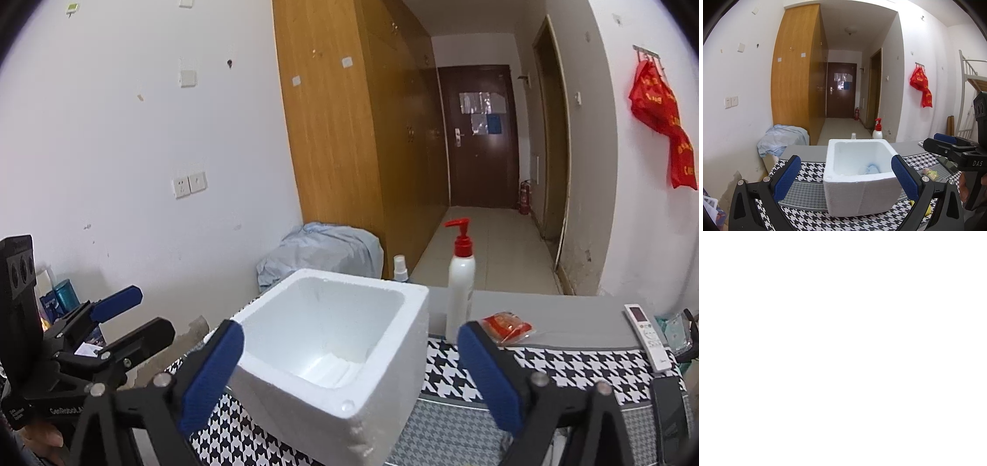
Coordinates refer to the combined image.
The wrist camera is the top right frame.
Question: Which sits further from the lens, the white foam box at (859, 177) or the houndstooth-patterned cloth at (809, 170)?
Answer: The houndstooth-patterned cloth

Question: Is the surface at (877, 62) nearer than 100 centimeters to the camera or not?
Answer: No

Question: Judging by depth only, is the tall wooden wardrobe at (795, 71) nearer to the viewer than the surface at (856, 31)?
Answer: Yes

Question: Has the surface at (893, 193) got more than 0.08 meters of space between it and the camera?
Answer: Yes

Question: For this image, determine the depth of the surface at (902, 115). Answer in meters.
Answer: 1.408 meters

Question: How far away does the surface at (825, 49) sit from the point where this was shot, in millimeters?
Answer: 2384 millimeters

